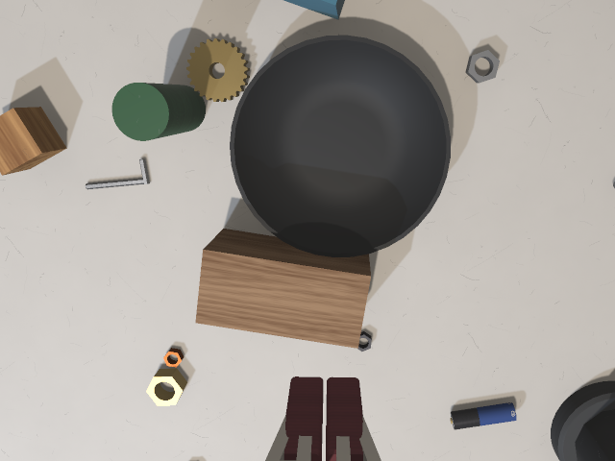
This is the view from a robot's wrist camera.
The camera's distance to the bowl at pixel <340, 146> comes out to 15.6 in.
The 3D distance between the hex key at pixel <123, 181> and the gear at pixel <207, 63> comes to 4.3 in.
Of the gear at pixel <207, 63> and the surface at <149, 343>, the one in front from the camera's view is the gear at pixel <207, 63>.
